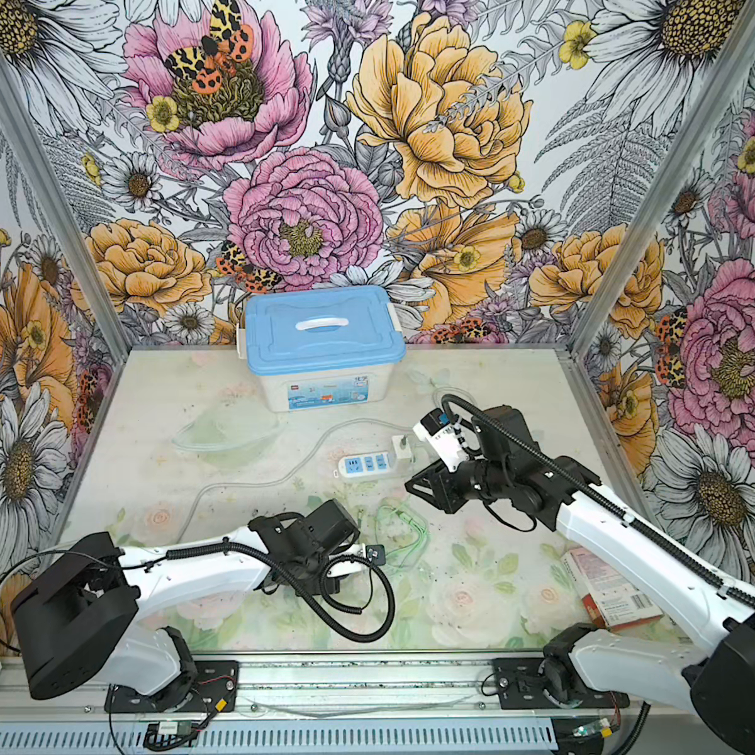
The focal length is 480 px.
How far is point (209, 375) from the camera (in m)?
1.207
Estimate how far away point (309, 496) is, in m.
0.964
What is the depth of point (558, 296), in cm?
116.8
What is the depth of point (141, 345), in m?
1.279
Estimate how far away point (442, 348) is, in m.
1.301
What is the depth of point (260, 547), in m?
0.581
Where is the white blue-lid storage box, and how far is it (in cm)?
(309, 348), 99.9 cm
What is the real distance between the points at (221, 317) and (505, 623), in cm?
91.3
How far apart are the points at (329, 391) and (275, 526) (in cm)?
46.8
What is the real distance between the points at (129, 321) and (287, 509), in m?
0.650
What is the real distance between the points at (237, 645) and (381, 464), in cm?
42.4
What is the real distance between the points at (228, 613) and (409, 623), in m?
0.312
